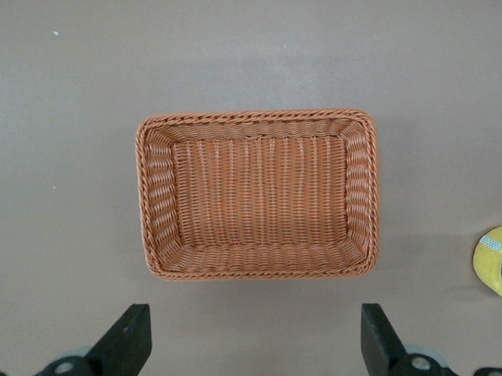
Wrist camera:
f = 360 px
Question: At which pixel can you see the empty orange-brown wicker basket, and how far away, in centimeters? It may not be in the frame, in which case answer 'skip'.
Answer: (257, 194), 57.0 centimeters

